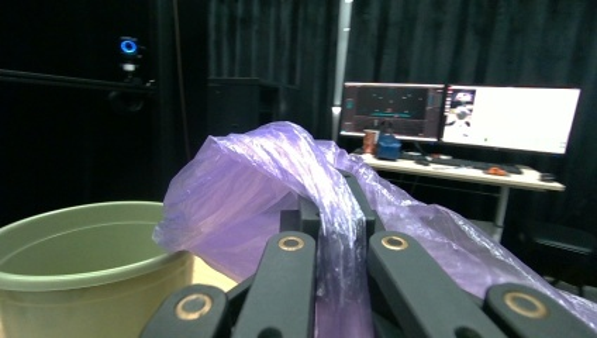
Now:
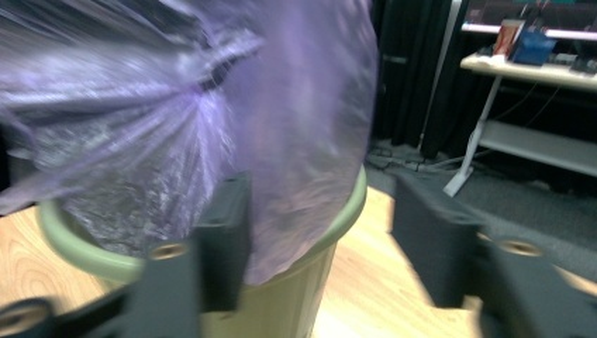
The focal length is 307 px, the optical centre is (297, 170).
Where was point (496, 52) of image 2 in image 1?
[365, 151]
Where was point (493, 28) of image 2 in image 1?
[360, 134]
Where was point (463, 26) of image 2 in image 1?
[341, 132]
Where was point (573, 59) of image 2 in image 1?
[418, 156]
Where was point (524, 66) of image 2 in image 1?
[387, 161]
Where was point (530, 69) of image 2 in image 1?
[393, 163]
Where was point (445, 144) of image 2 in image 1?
hidden
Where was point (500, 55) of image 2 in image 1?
[368, 153]
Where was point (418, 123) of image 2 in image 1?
hidden
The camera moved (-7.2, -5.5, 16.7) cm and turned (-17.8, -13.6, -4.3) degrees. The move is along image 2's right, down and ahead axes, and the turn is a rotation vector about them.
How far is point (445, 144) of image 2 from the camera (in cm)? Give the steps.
Match in image 1: hidden, so can't triangulate
Depth ~ 207.8 cm
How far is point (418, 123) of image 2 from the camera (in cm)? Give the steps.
Match in image 1: hidden, so can't triangulate
Depth ~ 216.6 cm
